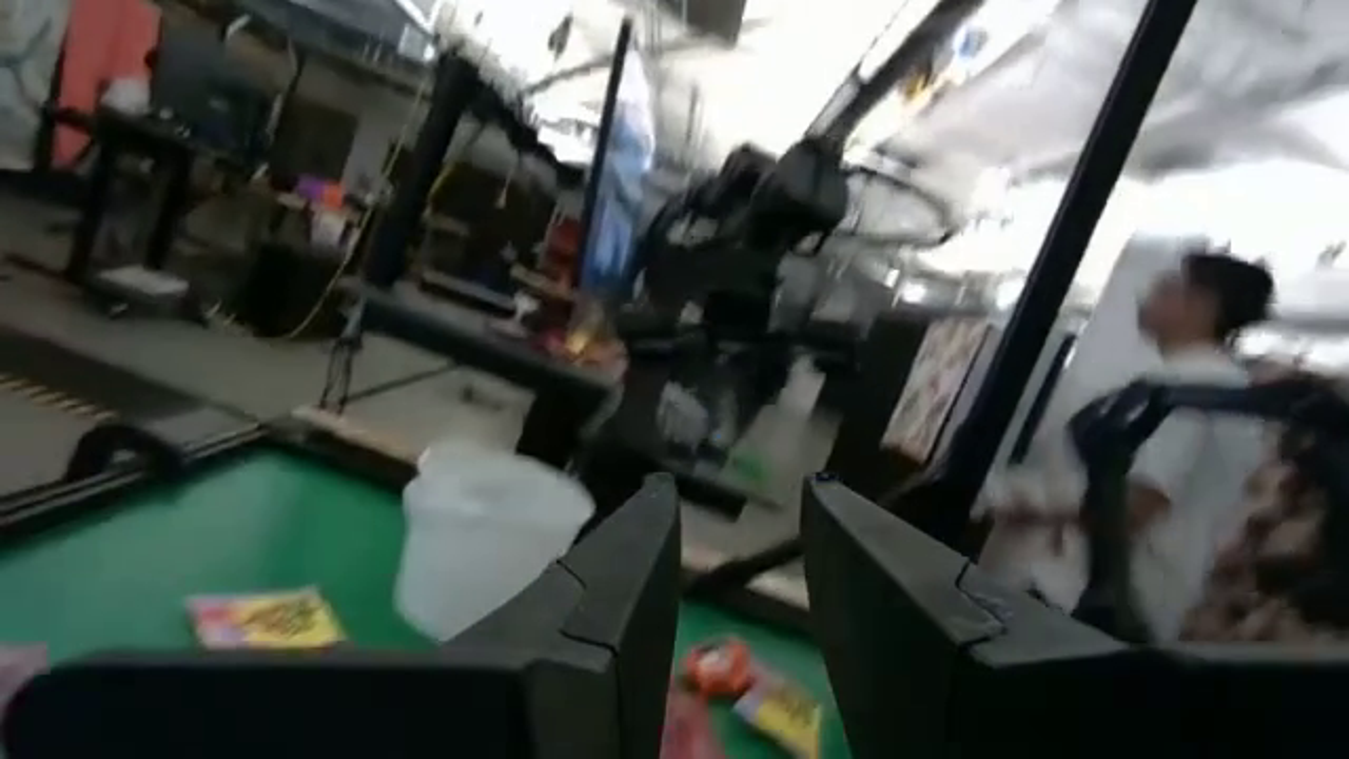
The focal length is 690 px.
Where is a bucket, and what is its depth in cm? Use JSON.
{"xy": [475, 551], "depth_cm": 49.1}
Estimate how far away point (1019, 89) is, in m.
3.77
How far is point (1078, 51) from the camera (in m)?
3.64
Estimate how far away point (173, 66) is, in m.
3.23
